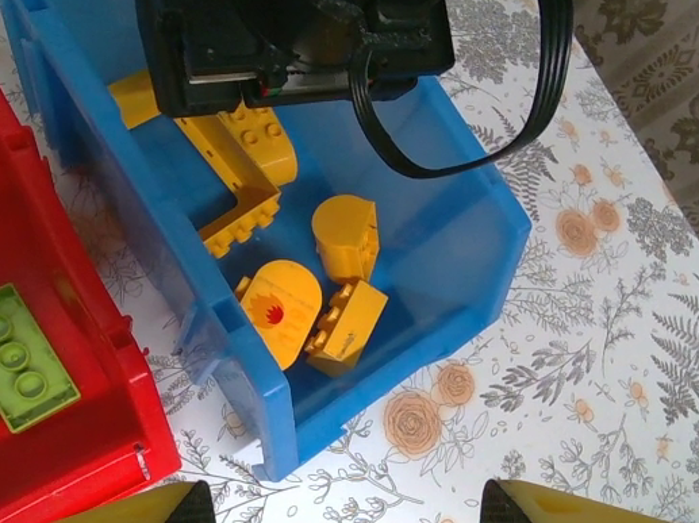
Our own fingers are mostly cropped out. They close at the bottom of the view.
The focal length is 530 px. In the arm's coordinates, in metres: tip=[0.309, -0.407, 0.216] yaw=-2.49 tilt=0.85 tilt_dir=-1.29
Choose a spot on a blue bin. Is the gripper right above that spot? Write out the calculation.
Blue bin: at (441, 279)
Going straight down, the gripper lands at: (199, 497)
Gap right in the picture ≈ 0.119 m
Gap up in the picture ≈ 0.115 m
Picture right, in the arm's axes = (cos(yaw), sin(yaw)) = (cos(-2.49), sin(-2.49)) = (-0.795, -0.606)
Picture up, in the arm's axes = (-sin(yaw), cos(yaw)) = (0.606, -0.795)
Move = gap right · picture right + gap up · picture up = 0.119 · (-0.795, -0.606) + 0.115 · (0.606, -0.795) = (-0.025, -0.164) m
New position = tip + move = (0.309, -0.407) + (-0.025, -0.164) = (0.284, -0.571) m
Distance to move = √((-0.025)² + (-0.164)²) = 0.166 m
Lined up (within 0.02 m)? 0.166 ≥ 0.02, so no
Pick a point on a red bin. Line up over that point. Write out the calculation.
Red bin: at (8, 216)
Going straight down, the gripper lands at: (199, 497)
Gap right in the picture ≈ -0.105 m
Gap up in the picture ≈ 0.136 m
Picture right, in the arm's axes = (cos(yaw), sin(yaw)) = (cos(-2.49), sin(-2.49)) = (-0.795, -0.606)
Picture up, in the arm's axes = (-sin(yaw), cos(yaw)) = (0.606, -0.795)
Move = gap right · picture right + gap up · picture up = -0.105 · (-0.795, -0.606) + 0.136 · (0.606, -0.795) = (0.166, -0.044) m
New position = tip + move = (0.309, -0.407) + (0.166, -0.044) = (0.475, -0.451) m
Distance to move = √(0.166² + (-0.044)²) = 0.172 m
Lined up before the move (within 0.02 m)? 0.172 ≥ 0.02, so no
